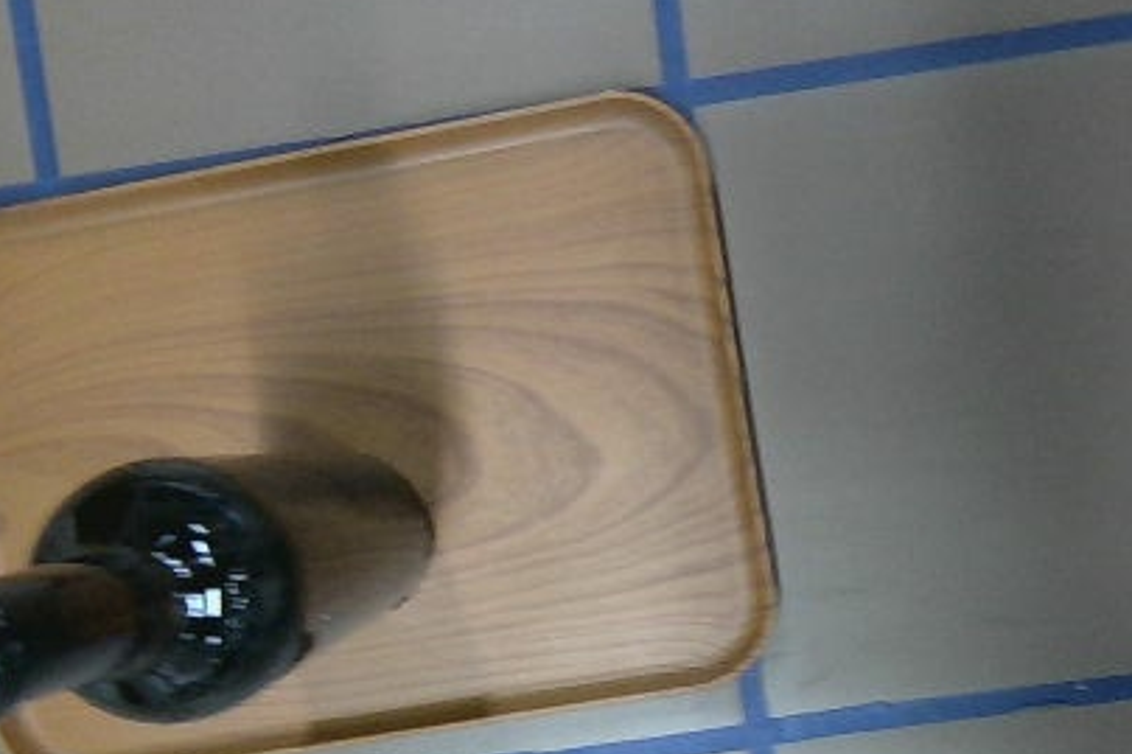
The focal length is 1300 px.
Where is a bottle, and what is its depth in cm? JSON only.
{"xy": [180, 581], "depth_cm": 31.9}
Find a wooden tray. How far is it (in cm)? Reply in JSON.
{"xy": [480, 301], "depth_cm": 48.8}
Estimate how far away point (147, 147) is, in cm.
49.2
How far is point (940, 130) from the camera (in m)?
0.475
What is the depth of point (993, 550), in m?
0.489
